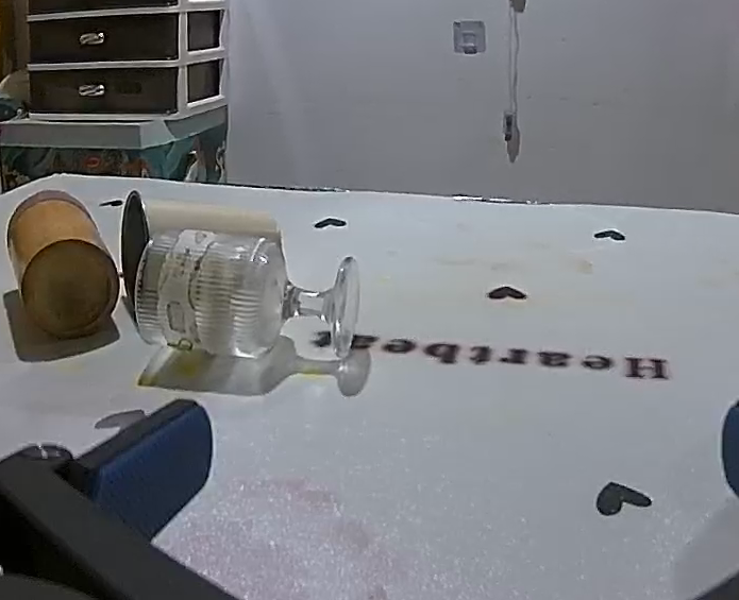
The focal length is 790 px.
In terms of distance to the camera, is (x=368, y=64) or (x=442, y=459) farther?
(x=368, y=64)

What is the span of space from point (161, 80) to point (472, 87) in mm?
541

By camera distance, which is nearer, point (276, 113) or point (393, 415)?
point (393, 415)

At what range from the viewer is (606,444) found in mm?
372

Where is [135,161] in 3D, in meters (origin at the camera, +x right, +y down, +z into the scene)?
(-0.385, -0.216, 1.237)

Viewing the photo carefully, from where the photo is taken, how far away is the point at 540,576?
0.950 ft

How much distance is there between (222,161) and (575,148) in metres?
0.67

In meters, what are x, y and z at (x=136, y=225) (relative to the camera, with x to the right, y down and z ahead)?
(-0.161, -0.048, 0.527)

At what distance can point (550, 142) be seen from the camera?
1.33m

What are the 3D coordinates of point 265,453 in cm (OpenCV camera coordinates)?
(-5.1, 7.5, 37.9)

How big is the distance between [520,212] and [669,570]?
1.631ft

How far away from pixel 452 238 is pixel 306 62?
845mm

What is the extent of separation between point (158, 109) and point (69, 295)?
86.6 cm

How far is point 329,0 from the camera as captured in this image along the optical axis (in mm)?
1353

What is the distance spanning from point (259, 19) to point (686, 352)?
1.17 meters

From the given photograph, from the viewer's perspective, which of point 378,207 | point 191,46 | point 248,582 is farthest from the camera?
point 191,46

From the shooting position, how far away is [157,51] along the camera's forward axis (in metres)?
1.25

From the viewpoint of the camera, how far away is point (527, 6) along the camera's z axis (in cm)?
125.8

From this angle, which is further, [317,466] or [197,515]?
[317,466]

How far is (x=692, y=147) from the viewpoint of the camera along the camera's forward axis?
1260 millimetres

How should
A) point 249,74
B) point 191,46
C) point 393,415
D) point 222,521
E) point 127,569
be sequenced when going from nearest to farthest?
point 127,569
point 222,521
point 393,415
point 191,46
point 249,74

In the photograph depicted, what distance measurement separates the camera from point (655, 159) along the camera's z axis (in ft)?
4.22

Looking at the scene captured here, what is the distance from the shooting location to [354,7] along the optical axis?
1.35 meters
